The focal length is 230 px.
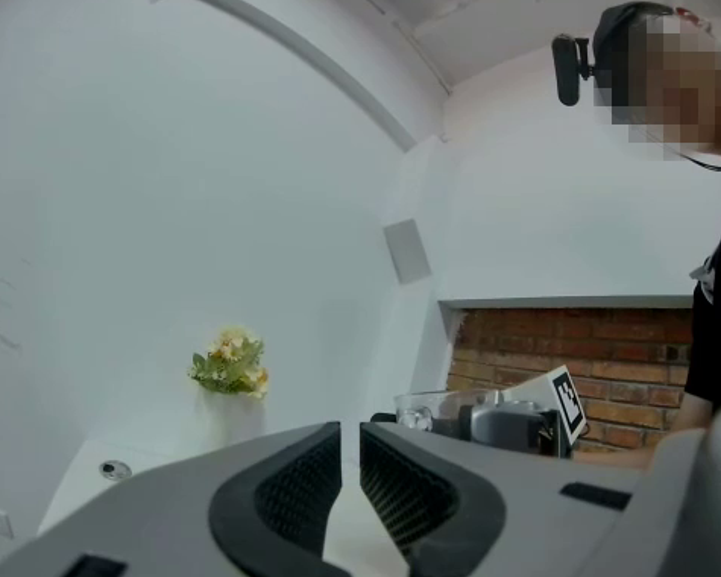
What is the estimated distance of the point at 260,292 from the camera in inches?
21.90

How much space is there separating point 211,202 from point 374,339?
25.60 inches

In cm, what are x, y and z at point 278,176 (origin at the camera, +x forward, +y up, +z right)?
(61.5, 32.7, -23.2)

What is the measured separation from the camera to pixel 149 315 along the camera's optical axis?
1.262ft

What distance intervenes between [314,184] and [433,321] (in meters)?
0.609

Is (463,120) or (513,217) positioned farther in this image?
(463,120)

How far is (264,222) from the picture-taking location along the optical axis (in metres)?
0.581

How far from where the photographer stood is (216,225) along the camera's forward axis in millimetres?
498

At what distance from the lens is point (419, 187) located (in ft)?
2.699

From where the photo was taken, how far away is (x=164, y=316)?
15.96 inches

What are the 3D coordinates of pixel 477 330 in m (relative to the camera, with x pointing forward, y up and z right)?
(0.805, -0.150, 0.443)

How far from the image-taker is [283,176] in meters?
0.625

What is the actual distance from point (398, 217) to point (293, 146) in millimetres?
425

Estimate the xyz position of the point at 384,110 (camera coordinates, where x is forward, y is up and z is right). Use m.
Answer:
(0.887, 0.784, 0.111)

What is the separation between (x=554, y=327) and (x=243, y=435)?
38.49 inches

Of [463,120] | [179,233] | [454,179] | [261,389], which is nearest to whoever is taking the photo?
[261,389]

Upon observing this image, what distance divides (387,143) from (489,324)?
878 mm

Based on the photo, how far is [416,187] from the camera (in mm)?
836

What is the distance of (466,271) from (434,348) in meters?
0.299

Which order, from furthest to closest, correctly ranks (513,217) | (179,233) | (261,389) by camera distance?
1. (513,217)
2. (179,233)
3. (261,389)

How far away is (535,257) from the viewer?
2.030 feet

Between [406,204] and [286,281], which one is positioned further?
[406,204]

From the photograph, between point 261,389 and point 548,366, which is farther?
point 548,366
